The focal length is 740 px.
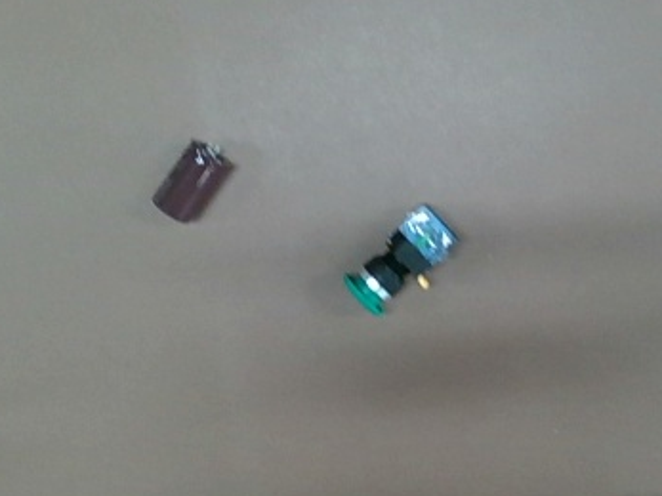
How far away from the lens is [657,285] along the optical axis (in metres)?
0.494

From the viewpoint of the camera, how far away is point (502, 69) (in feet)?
1.609

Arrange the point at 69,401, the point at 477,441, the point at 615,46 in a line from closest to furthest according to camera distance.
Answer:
the point at 615,46
the point at 477,441
the point at 69,401

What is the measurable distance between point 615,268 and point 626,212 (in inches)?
1.52

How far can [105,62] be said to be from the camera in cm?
52.7

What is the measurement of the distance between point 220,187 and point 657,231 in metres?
0.303

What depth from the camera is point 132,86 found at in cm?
52.6

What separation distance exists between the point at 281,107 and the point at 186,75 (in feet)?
0.229

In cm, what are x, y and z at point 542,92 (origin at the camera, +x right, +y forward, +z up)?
(14.1, 48.9, 10.3)

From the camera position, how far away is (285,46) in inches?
20.00

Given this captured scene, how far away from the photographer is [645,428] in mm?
508

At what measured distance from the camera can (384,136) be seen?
0.507 meters

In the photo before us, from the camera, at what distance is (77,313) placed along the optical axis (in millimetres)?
554

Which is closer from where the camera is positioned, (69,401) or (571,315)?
(571,315)

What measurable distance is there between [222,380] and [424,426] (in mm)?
152

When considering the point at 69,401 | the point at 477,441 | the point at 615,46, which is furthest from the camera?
the point at 69,401

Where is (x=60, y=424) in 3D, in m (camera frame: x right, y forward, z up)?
(-0.205, 0.568, -0.135)

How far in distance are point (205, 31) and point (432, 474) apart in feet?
1.155

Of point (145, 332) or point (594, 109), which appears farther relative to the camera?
point (145, 332)

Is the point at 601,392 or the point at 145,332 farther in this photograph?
the point at 145,332

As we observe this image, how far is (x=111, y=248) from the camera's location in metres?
0.544

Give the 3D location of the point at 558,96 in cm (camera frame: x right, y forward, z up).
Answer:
(15.2, 48.8, 10.1)

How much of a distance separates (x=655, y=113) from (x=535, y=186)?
0.300 ft
